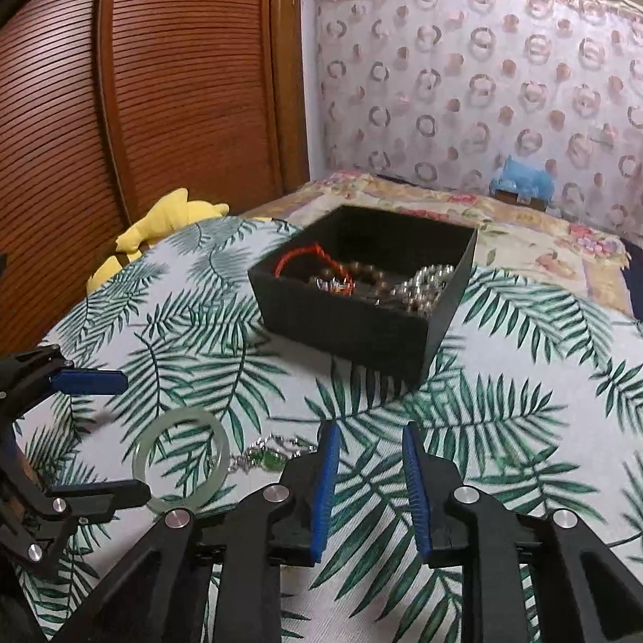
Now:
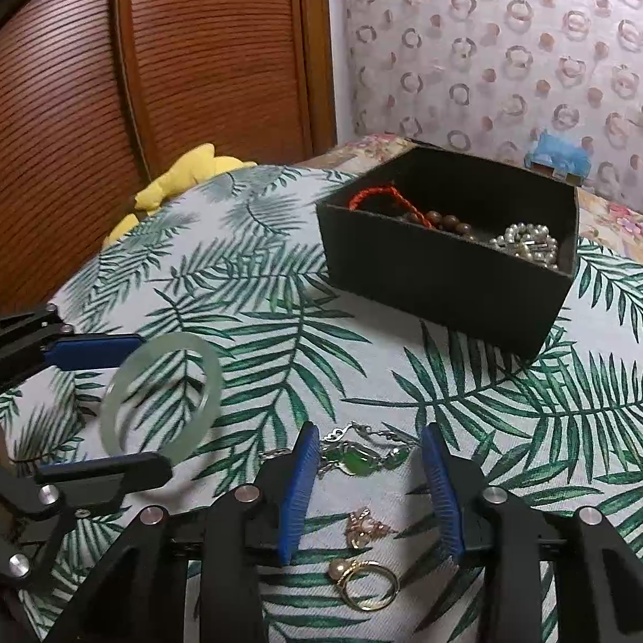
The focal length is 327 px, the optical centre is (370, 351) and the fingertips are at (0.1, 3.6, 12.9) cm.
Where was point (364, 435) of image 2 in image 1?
[279, 443]
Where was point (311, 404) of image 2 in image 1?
[245, 421]
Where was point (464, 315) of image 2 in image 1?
[362, 354]
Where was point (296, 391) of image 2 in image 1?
[235, 412]
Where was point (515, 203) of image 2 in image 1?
[425, 249]
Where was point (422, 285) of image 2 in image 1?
[327, 331]
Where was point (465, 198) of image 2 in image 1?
[386, 246]
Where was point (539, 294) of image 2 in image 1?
[413, 336]
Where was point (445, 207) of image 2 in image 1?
[368, 256]
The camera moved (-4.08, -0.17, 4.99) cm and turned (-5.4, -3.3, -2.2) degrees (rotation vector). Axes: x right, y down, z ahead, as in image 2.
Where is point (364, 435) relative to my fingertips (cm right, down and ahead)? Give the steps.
Same point in image 1: (279, 443)
Lens distortion: too large to triangulate
Depth by eye ≈ 13.6 cm
Right of the camera = (x - centre x) * depth / focal length = (364 - 370) * 13.6 / 327 = -0.2 cm
Down from the camera = (y - centre y) * depth / focal length = (435 - 351) * 13.6 / 327 = 3.5 cm
Offset = (right, down, depth) - fingertips = (-0.2, 3.5, 13.6) - (0.1, 3.6, 12.9) = (-0.3, -0.1, 0.7) cm
Between the fingers? maybe
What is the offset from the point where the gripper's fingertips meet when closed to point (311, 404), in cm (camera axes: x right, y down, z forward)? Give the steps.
Same point in image 1: (245, 421)
Lens distortion: too large to triangulate
Depth by eye ≈ 14.7 cm
Right of the camera = (x - centre x) * depth / focal length = (311 - 370) * 14.7 / 327 = -2.7 cm
Down from the camera = (y - centre y) * depth / focal length = (404 - 351) * 14.7 / 327 = 2.4 cm
Offset = (right, down, depth) - fingertips = (-2.7, 2.4, 14.7) - (0.1, 3.6, 12.9) = (-2.8, -1.2, 1.8) cm
Between the fingers? no
